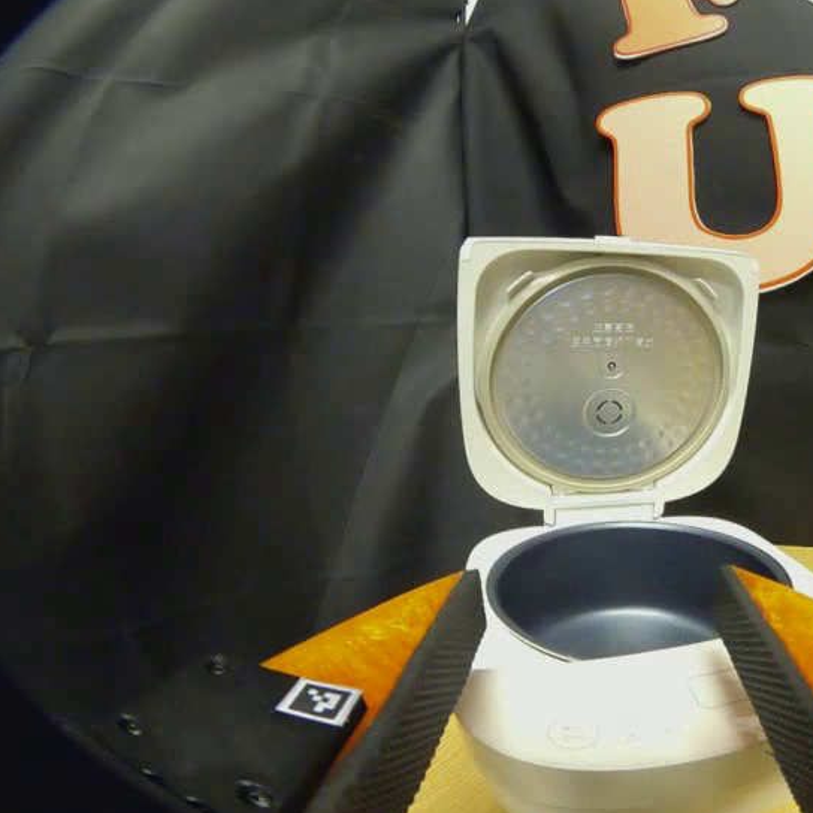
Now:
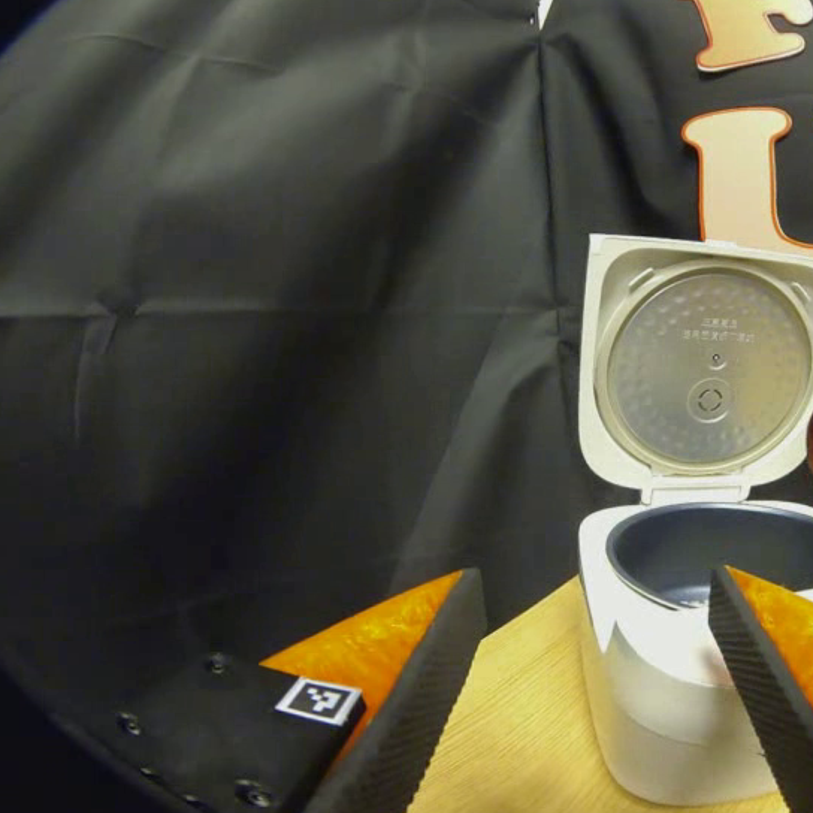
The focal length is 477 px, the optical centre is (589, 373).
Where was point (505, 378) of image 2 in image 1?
[422, 391]
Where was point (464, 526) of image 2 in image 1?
[390, 543]
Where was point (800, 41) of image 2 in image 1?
[723, 22]
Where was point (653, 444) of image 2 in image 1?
[550, 462]
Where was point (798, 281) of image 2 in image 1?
[703, 277]
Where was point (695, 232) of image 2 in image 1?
[608, 228]
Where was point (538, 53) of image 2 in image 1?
[460, 51]
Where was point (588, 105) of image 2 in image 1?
[506, 101]
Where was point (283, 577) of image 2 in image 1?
[216, 602]
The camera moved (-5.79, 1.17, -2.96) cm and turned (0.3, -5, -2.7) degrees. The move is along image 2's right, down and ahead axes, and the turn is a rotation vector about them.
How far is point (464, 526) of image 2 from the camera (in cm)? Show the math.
Same point in image 1: (390, 543)
Lens distortion: too large to triangulate
Estimated depth ≈ 63.0 cm
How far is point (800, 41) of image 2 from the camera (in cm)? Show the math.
Same point in image 1: (723, 22)
Lens distortion: too large to triangulate
Estimated depth ≈ 49.9 cm
